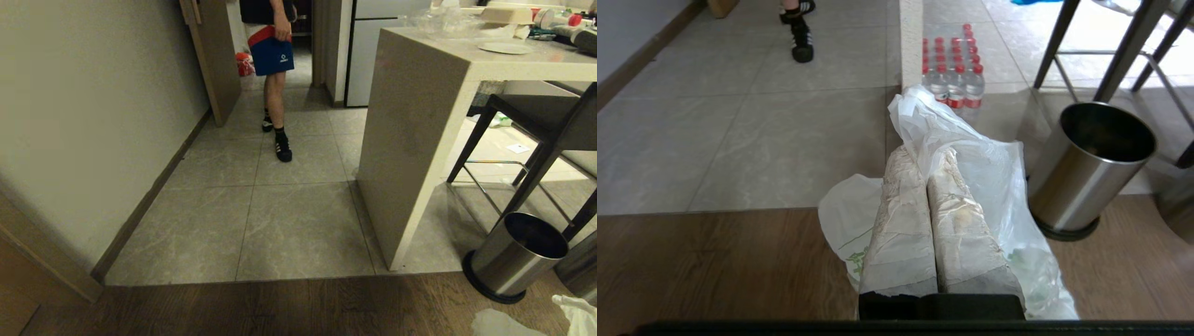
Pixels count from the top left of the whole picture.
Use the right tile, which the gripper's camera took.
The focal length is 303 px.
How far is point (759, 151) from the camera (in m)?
1.075
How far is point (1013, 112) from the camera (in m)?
1.172
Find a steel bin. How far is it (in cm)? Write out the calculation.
Position in the image: (1091, 168)
Endpoints: (1047, 140), (1115, 195)
Size in the image = √((1115 - 1047)² + (195 - 140)²) = 87 px
Real size ≈ 19.2 cm
Distance = focal length · real size / size in the image = 303 · 19.2 / 87 = 66.9 cm
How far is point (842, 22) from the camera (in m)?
1.772
